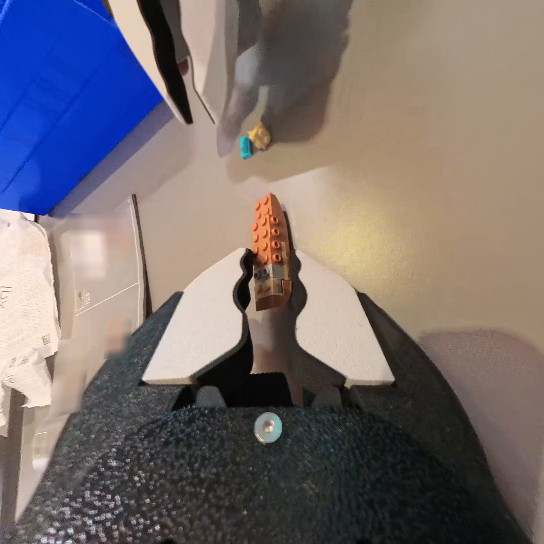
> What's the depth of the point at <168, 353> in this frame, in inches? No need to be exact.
about 3 in
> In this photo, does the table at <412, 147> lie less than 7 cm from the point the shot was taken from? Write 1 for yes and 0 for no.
0
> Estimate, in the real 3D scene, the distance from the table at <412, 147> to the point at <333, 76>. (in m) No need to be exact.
about 0.07 m
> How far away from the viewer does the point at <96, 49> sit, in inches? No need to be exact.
about 7 in
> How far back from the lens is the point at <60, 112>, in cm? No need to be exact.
about 21 cm
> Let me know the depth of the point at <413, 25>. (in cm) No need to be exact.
about 13 cm
